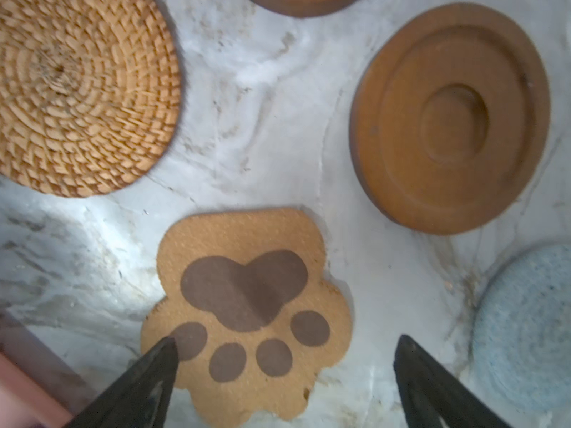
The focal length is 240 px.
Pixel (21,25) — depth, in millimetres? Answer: 106
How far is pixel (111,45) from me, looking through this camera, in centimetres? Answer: 11.0
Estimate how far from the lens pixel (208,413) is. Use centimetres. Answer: 14.1
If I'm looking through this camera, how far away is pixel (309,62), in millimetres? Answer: 124
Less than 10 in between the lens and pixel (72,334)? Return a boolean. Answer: true
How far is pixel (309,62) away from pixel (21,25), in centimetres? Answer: 13.1
